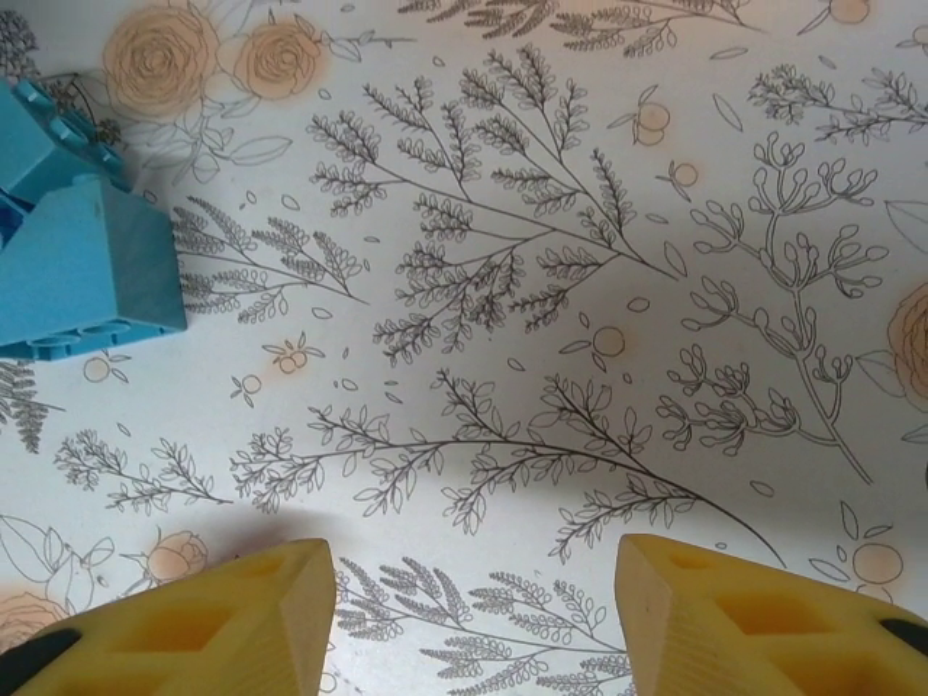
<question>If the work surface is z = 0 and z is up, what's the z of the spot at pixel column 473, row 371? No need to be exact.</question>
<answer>Measured up from the work surface, the spot at pixel column 473, row 371 is at 0 millimeters.</answer>
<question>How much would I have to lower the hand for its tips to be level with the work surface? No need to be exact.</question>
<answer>The tool tip's height over the work surface is 72 millimeters.</answer>
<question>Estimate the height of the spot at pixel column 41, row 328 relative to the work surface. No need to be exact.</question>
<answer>Relative to the work surface, the height of the spot at pixel column 41, row 328 is 32 millimeters.</answer>
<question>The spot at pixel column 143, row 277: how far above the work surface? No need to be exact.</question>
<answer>Measured up from the work surface, the spot at pixel column 143, row 277 is at 19 millimeters.</answer>
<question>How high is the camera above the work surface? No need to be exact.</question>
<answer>The lens's height over the work surface is 167 millimeters.</answer>
